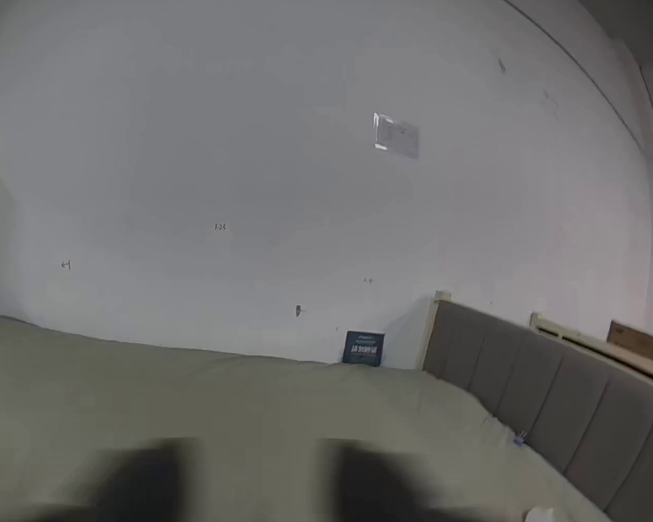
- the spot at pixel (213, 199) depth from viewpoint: 103.4 cm.
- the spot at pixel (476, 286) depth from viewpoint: 139.1 cm.
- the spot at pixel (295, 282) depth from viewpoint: 113.3 cm.
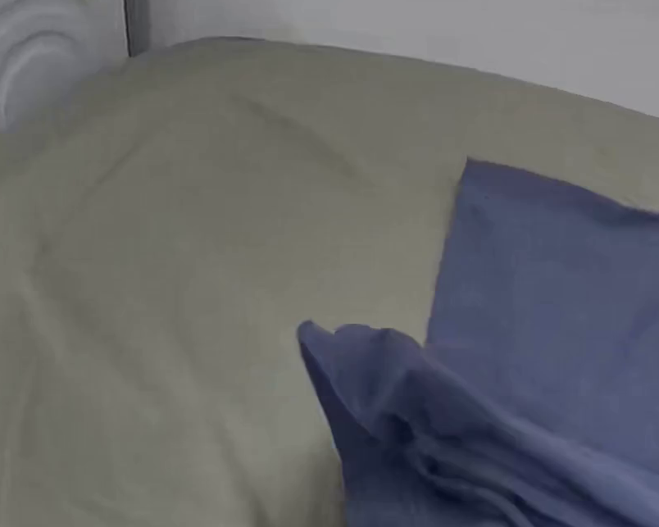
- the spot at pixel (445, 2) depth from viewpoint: 82.2 cm.
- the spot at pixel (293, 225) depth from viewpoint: 29.3 cm.
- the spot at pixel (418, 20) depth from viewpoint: 86.0 cm.
